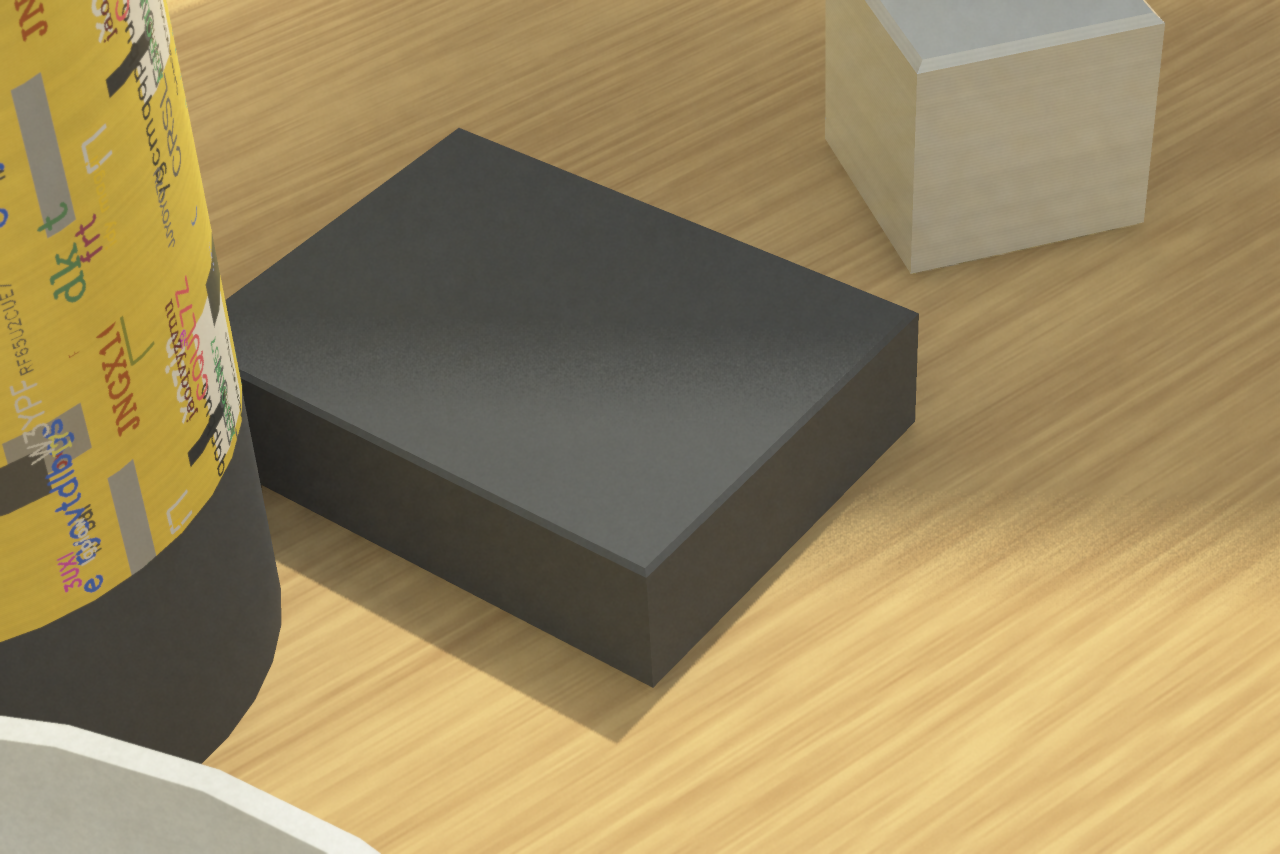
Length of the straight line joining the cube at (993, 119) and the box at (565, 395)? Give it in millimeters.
91
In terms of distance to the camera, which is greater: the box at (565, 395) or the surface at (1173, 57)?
surface at (1173, 57)
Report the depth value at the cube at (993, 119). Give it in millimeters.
409
